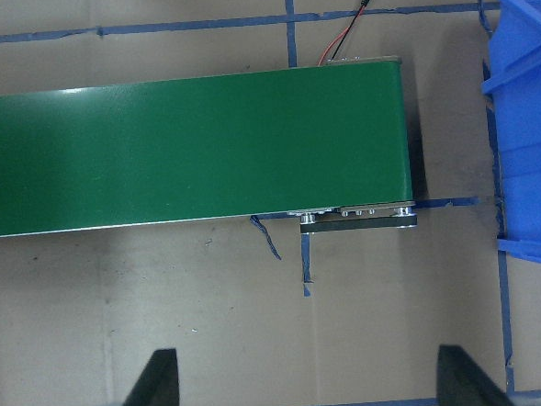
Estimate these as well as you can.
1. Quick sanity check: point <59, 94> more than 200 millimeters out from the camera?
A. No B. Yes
B
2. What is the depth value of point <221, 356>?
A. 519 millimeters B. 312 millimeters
A
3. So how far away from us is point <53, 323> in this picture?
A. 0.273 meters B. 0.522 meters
B
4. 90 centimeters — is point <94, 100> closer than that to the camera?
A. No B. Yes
B
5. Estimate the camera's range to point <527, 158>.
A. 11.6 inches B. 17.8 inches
B
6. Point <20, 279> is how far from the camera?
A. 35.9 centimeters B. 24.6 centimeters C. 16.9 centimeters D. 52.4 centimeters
D
